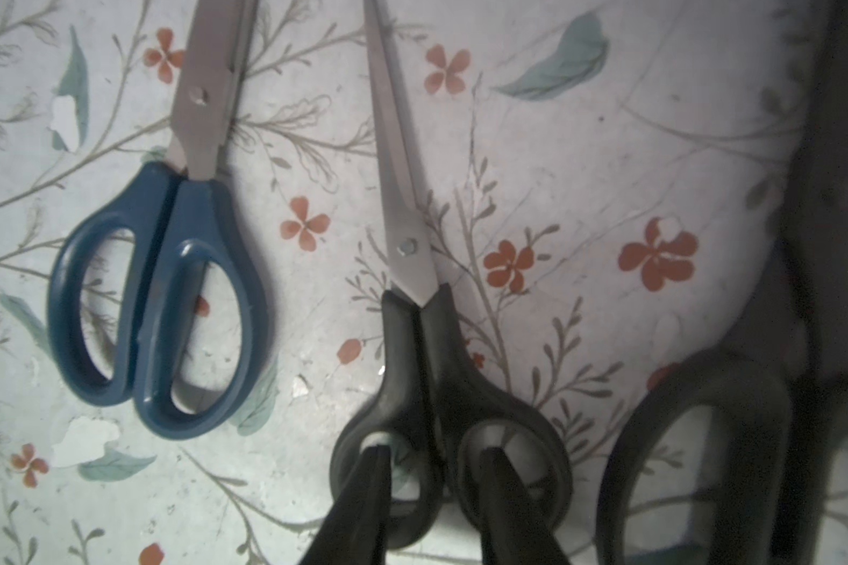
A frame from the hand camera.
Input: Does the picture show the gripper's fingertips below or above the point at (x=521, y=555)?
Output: Above
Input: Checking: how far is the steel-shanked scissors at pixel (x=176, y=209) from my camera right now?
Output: Roughly 100mm
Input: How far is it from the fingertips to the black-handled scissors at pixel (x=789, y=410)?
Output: Roughly 82mm
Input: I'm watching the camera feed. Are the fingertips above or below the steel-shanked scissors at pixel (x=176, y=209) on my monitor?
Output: Below
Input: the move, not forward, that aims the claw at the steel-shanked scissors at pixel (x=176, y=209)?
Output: 71mm left and 56mm up
